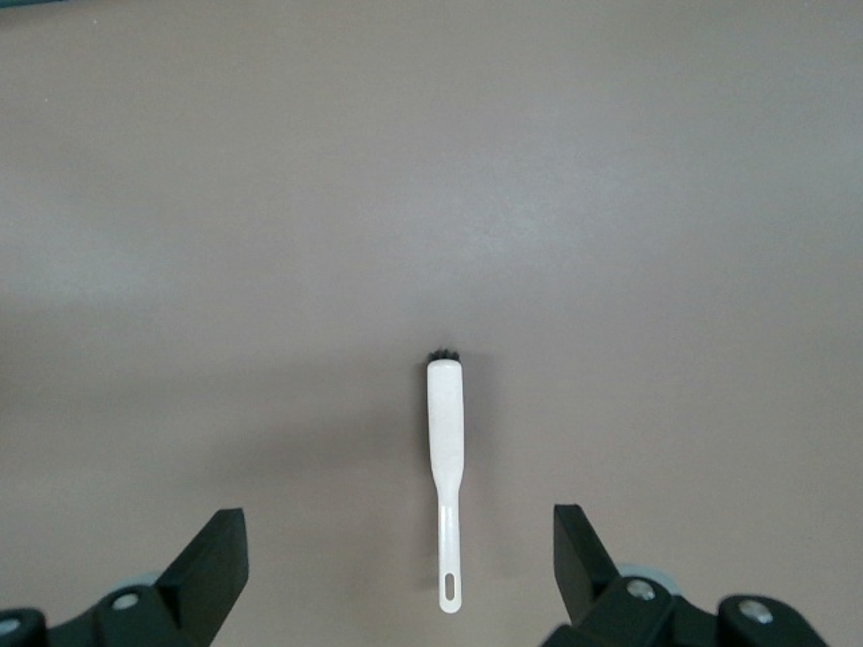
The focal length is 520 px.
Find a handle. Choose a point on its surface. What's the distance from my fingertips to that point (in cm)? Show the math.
Where the fingertips would meet: at (400, 515), depth ≈ 16.4 cm
Handle: at (448, 512), depth ≈ 59.1 cm
Forward = object depth − fingertip depth = 59.1 − 16.4 = 42.7 cm
Right of the fingertips ≈ 2.6 cm
Down from the fingertips ≈ 15.3 cm
Distance = √(forward² + right² + down²) = √(42.7² + 2.6² + 15.3²) = 45.4 cm
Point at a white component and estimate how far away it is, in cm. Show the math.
Location: (445, 371)
Opposite edges: (445, 359), (445, 611)
Apparent size = 611 − 359 = 252 px
Real size ≈ 27.6 cm
Distance = focal length × real size / apparent size = 520 × 27.6 / 252 = 57.0 cm
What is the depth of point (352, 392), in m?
0.628
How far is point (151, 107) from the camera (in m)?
0.589
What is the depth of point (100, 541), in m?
0.645
